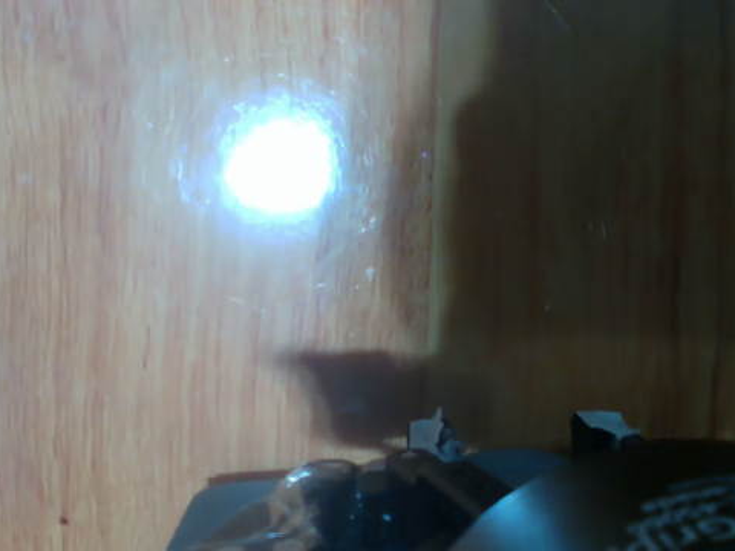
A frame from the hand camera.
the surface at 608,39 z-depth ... 0.22 meters
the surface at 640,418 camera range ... 0.24 meters
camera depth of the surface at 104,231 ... 0.23 meters
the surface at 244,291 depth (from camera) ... 0.23 meters
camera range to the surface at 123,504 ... 0.24 meters
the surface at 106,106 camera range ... 0.22 meters
